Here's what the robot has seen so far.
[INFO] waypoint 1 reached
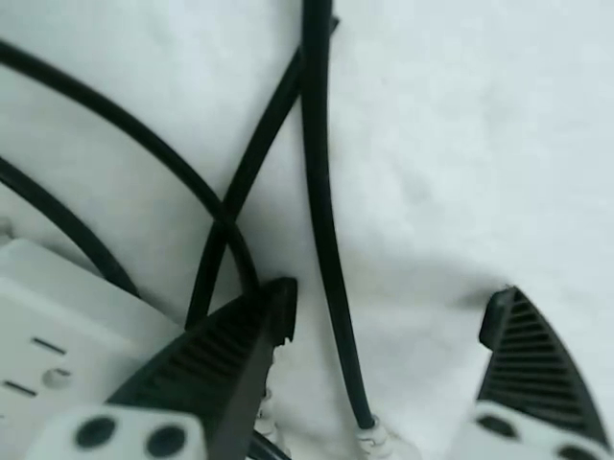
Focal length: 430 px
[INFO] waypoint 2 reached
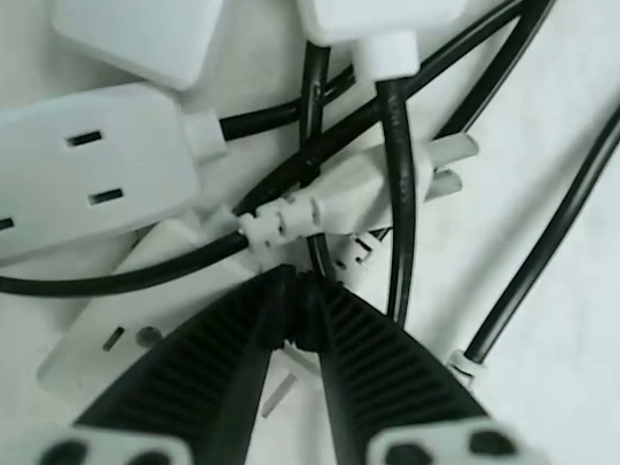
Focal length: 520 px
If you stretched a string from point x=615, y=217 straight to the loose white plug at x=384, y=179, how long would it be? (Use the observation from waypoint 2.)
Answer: 6.3 cm
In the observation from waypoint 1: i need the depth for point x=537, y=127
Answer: 9.2 cm
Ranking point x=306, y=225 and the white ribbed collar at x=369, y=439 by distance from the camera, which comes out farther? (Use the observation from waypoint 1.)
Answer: The white ribbed collar at x=369, y=439
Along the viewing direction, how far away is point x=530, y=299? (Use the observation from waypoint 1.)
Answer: 11.7 cm
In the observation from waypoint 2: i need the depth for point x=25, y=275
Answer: 12.9 cm
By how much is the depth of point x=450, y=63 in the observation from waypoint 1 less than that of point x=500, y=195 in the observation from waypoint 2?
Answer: 3.9 cm
